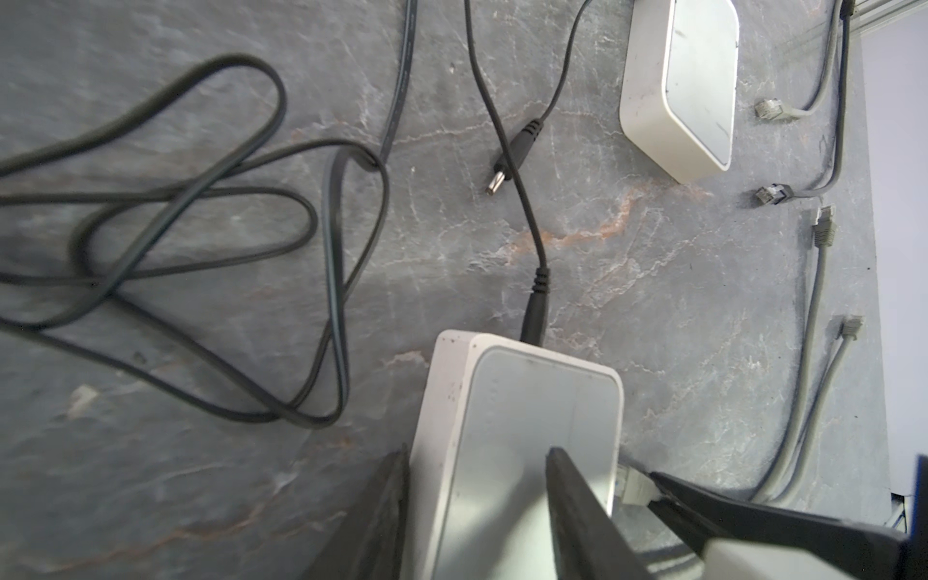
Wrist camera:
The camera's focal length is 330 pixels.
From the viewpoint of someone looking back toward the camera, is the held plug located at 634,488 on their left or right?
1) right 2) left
2)
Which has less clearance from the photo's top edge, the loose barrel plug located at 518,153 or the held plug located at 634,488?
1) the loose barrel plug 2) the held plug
1)
